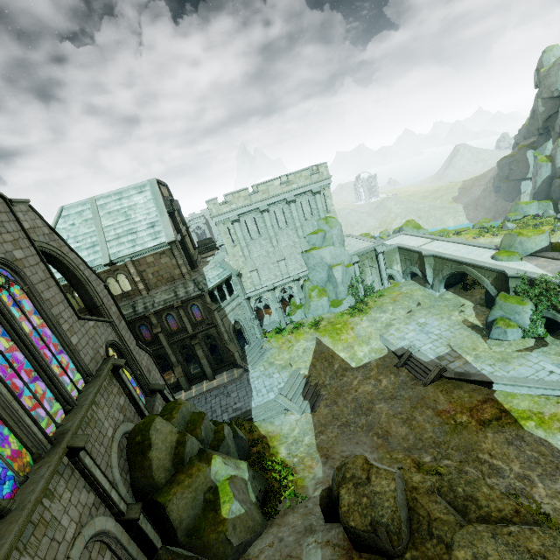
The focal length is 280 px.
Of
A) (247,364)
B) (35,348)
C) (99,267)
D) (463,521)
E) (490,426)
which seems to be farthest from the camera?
(247,364)

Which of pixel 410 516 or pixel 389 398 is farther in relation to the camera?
pixel 389 398

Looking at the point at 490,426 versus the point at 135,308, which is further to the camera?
the point at 135,308

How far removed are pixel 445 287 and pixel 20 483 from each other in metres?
36.3

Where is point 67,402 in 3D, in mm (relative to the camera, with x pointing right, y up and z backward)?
(-9147, -5262, -12070)

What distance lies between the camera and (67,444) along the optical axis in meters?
10.5

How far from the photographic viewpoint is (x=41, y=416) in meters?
15.3

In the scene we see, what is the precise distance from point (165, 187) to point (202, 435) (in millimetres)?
30980

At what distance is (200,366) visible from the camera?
2911 centimetres

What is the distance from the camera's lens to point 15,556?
767 centimetres

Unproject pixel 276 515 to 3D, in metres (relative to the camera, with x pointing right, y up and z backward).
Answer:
(-0.15, -11.92, -14.16)

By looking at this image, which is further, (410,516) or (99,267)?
(99,267)

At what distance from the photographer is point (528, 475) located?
1536cm

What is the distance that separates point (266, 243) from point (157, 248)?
11324 mm

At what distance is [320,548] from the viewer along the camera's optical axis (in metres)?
10.5

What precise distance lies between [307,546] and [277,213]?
1060 inches

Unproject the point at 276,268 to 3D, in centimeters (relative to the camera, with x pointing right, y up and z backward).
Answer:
(-35, 137, -3241)

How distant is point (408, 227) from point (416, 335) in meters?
32.4

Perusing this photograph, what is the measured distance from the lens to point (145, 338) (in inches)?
1151

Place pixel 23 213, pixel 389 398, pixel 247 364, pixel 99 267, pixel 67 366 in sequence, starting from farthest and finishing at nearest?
pixel 247 364, pixel 99 267, pixel 389 398, pixel 67 366, pixel 23 213

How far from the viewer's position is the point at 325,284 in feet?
109

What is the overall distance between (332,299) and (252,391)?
13.8m

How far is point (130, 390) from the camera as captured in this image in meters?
16.5
